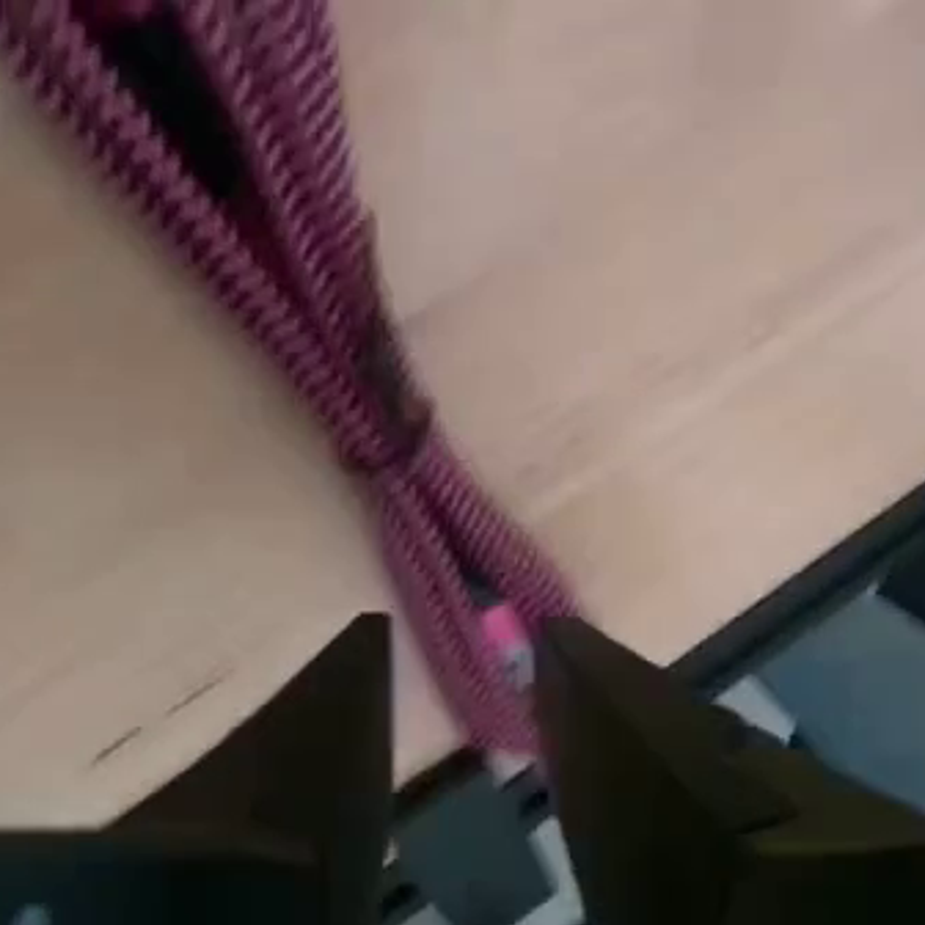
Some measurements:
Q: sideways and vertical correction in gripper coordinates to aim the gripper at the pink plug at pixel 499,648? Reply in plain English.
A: To center the pink plug at pixel 499,648 on the tool axis, the gripper moves 9 mm to the right and 20 mm down.
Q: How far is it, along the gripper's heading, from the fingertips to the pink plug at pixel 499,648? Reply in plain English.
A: To be level with the pink plug at pixel 499,648, the gripper must still advance 39 mm.
